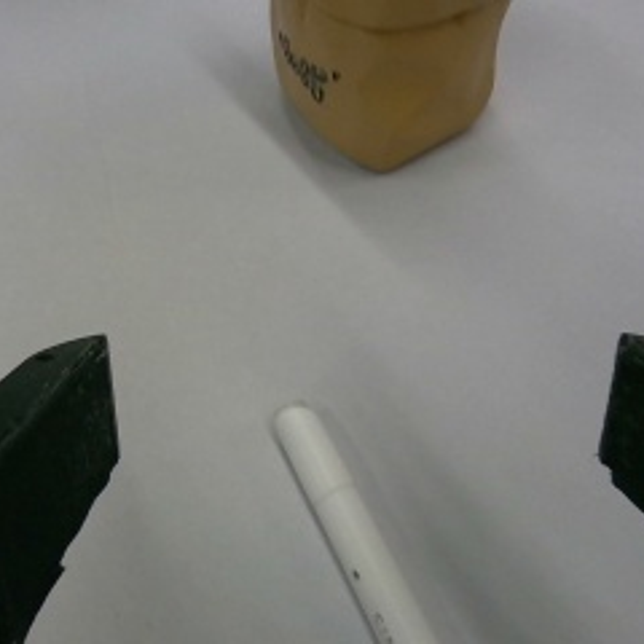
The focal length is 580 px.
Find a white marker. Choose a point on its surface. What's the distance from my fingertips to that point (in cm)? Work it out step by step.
Where the fingertips would meet: pixel (350, 366), depth ≈ 11.2 cm
White marker: pixel (395, 615), depth ≈ 13.7 cm
Forward = object depth - fingertip depth = 13.7 - 11.2 = 2.5 cm
Right of the fingertips ≈ 1.3 cm
Down from the fingertips ≈ 6.1 cm
Straight-line distance = √(forward² + right² + down²) = √(2.5² + 1.3² + 6.1²) = 6.7 cm
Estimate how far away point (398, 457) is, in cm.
16.5
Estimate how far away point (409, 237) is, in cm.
20.1
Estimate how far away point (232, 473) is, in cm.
16.6
